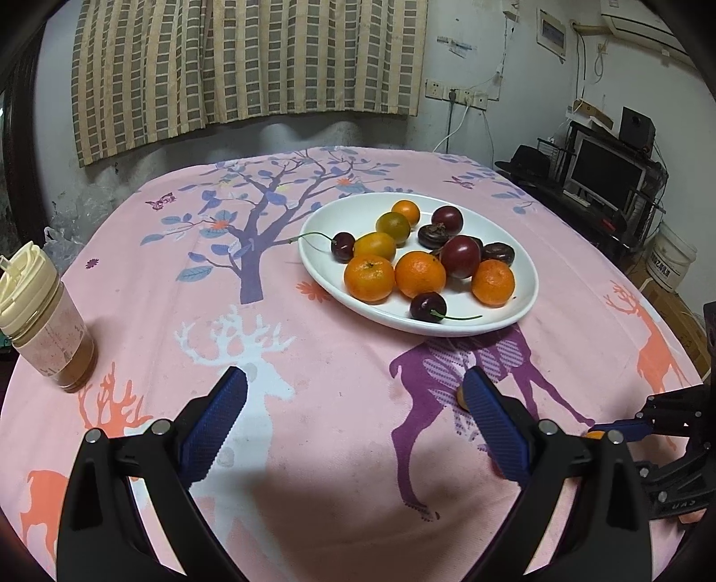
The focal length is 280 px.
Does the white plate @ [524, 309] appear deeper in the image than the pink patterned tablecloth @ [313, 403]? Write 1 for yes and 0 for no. 1
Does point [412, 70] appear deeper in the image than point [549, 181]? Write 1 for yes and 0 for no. 0
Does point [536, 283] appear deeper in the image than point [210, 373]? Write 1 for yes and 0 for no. 1
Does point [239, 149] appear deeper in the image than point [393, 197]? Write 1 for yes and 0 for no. 1
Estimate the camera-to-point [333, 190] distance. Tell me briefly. 43.8 cm, roughly.
